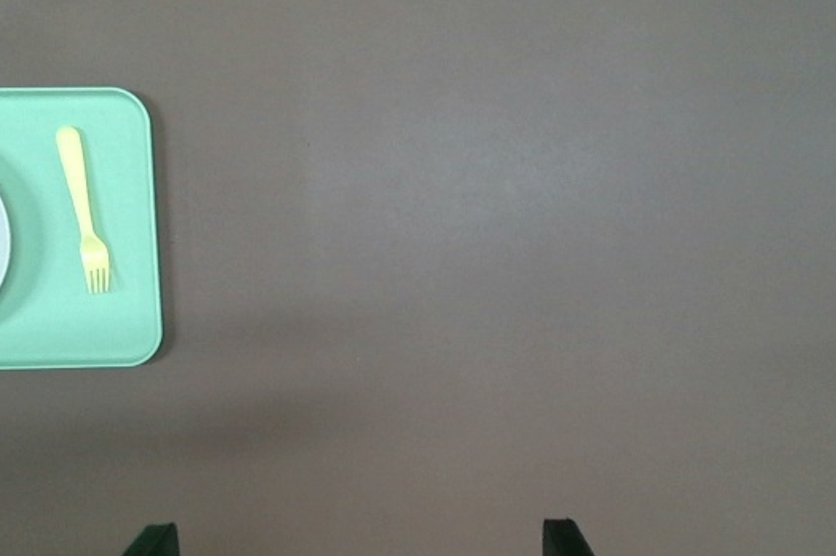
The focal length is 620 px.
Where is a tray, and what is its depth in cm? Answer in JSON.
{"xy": [42, 322], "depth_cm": 59.9}
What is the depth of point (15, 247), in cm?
59.0
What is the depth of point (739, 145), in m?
0.612
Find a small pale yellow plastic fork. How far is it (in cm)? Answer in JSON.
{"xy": [70, 147], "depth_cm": 57.9}
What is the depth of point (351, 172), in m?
0.599
